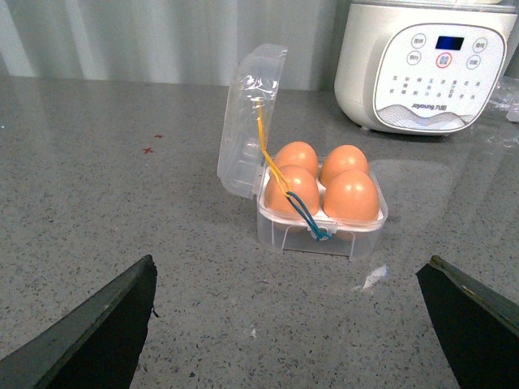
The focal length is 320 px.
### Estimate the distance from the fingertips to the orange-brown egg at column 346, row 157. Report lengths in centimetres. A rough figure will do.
19 centimetres

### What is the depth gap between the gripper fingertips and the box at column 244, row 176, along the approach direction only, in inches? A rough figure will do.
5 inches

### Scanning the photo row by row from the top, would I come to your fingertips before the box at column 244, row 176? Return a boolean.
false

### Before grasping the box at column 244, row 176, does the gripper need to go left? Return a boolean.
true

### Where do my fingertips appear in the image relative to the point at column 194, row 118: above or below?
below

